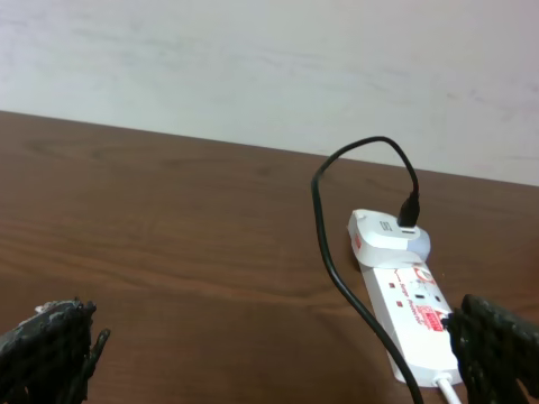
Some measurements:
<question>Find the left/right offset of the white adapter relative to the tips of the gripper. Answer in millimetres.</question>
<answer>Right 116 millimeters</answer>
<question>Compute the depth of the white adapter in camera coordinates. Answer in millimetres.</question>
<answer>334 millimeters</answer>
